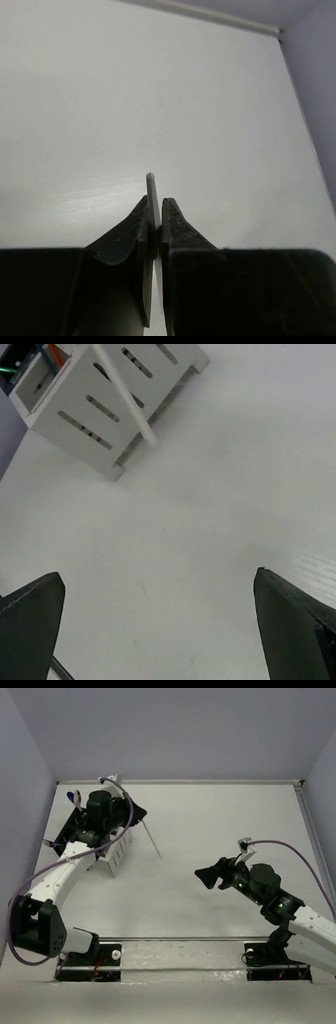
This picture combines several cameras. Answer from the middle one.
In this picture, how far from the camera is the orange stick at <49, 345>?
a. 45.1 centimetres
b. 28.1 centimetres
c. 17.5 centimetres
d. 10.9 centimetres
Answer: a
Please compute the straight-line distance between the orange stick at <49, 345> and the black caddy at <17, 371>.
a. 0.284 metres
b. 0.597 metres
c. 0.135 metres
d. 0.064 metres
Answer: d
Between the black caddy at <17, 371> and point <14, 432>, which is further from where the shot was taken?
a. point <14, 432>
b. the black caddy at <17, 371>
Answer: a
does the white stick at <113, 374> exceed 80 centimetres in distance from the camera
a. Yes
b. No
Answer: b
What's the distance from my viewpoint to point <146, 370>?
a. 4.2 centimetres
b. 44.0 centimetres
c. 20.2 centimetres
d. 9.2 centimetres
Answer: b
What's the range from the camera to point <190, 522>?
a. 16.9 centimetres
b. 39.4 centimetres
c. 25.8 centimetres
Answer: b
